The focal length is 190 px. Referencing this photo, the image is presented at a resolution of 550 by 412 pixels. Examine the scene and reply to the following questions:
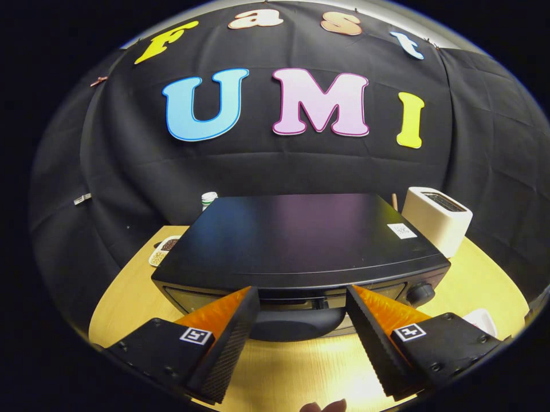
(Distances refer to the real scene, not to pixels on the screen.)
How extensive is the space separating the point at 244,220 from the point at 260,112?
1.635 ft

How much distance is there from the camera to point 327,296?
0.141 meters

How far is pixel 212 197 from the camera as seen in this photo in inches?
15.33

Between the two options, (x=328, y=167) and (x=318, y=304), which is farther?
(x=328, y=167)

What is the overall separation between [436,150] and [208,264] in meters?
1.028

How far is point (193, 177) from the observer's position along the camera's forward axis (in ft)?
2.131

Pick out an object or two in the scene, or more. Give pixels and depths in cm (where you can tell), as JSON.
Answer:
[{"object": "wooden table", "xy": [120, 309]}, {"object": "black toaster oven", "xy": [298, 237], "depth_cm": 20.8}, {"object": "round knob", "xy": [420, 293], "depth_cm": 13.3}, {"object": "dark curved handle", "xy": [298, 324]}, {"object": "small white bottle", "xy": [208, 199]}, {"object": "white slot toaster", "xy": [438, 216], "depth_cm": 30.5}]

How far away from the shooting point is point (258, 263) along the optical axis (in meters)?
0.173

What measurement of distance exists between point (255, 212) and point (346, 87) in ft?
2.091

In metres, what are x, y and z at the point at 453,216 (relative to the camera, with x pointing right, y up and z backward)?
(0.384, -0.022, -0.270)

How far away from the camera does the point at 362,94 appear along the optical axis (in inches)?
20.98

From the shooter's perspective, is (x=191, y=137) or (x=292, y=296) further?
(x=191, y=137)

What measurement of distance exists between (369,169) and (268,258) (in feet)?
2.138

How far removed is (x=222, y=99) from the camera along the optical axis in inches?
21.27

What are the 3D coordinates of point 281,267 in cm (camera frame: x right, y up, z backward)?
(0.5, -6.5, -16.6)

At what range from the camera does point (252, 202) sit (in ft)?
1.018

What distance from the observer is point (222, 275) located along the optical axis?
15.9 centimetres

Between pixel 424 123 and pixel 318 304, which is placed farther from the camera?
pixel 424 123
